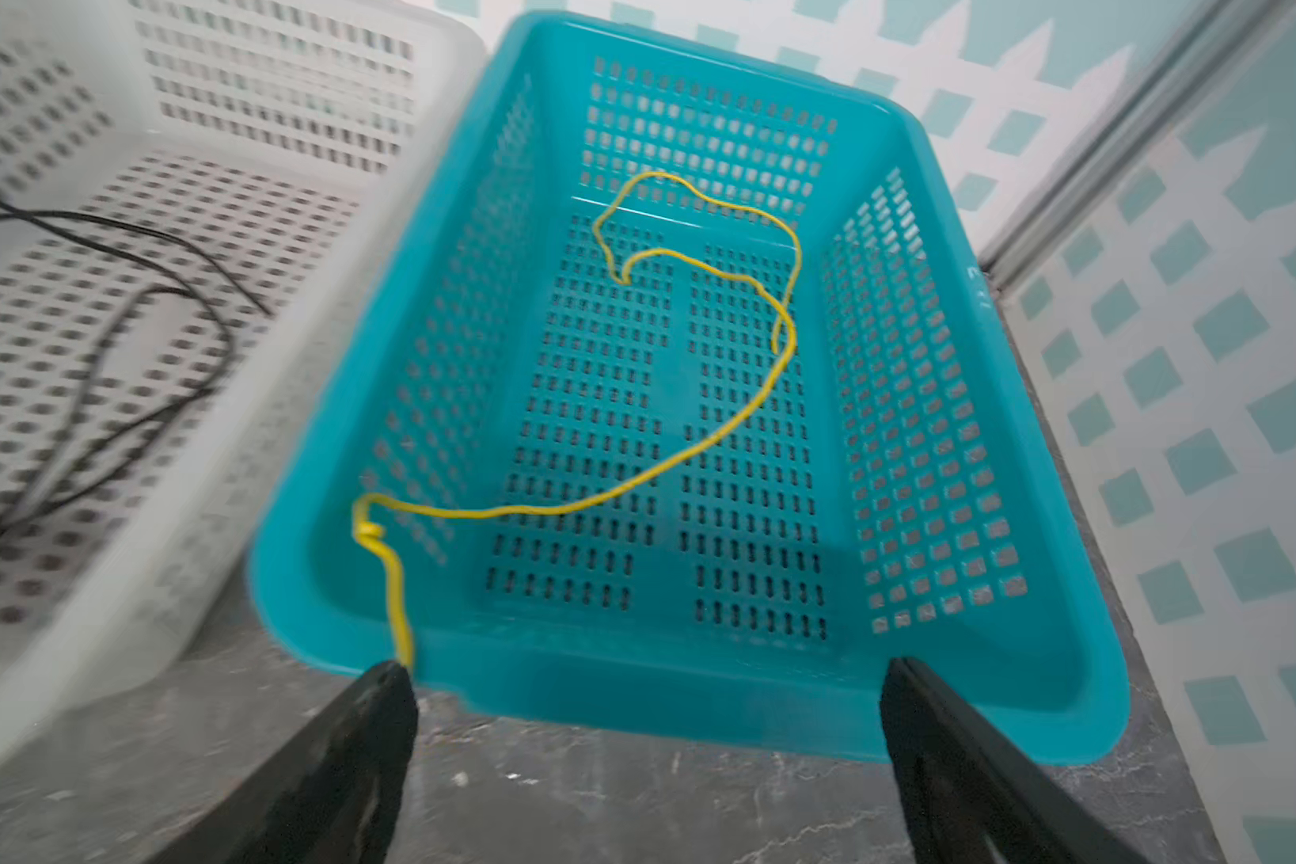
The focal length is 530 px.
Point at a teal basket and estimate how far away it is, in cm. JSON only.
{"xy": [720, 708], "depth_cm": 14.3}
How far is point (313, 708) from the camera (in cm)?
21.2
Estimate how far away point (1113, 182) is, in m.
0.42
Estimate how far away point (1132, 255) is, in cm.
39.7
